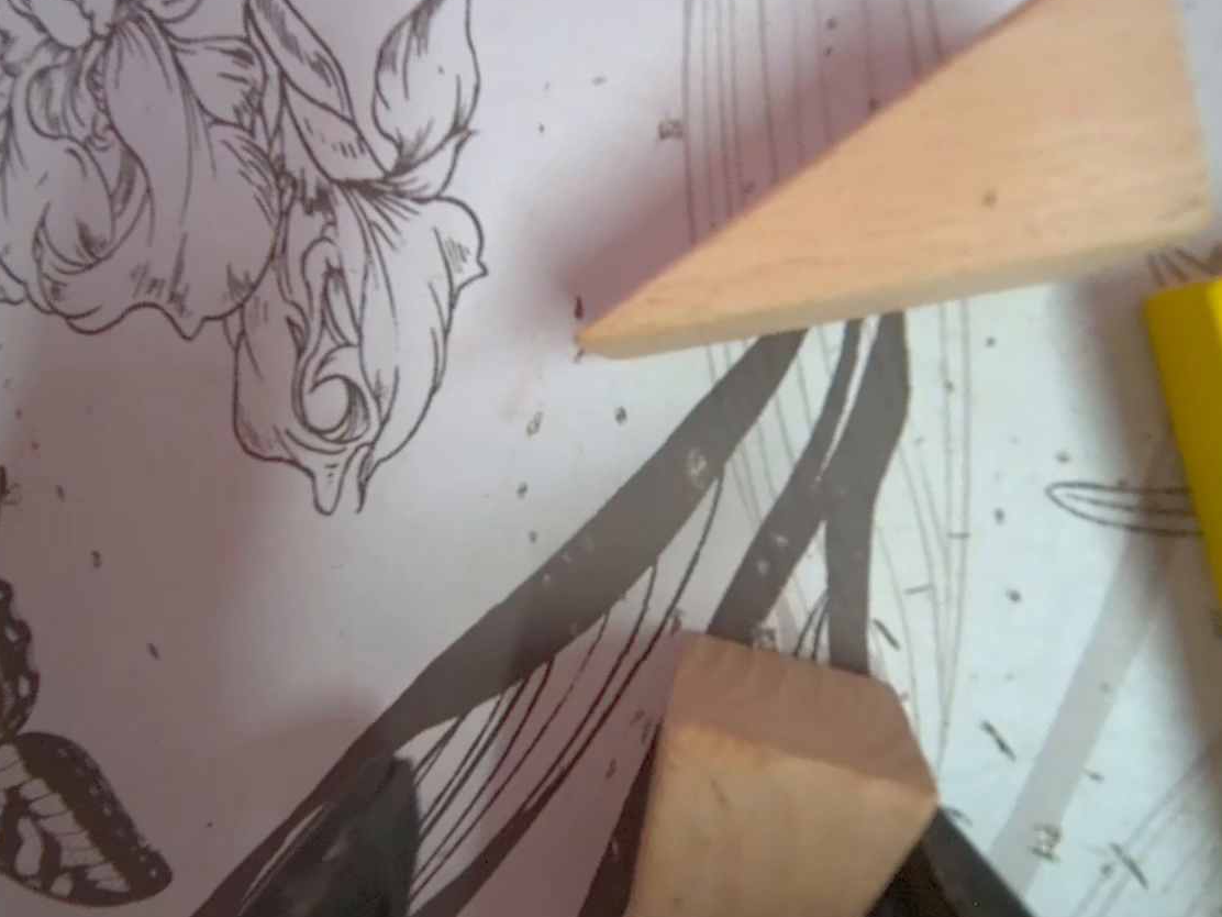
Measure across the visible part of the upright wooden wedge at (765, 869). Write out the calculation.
Real size ≈ 2.4 cm
Edge pixels: (640, 843), (879, 893)
Apparent size = √((879 - 640)² + (893 - 843)²) = 244 px
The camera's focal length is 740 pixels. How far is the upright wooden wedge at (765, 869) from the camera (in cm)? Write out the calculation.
Distance from the camera = focal length × real size / apparent size = 740 × 2.4 / 244 = 7.3 cm
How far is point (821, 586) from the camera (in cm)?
9.9
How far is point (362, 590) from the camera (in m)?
0.110
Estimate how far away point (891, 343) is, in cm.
9.8
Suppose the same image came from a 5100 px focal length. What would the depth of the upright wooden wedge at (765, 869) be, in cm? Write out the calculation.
Distance from the camera = focal length × real size / apparent size = 5100 × 2.4 / 244 = 50.2 cm
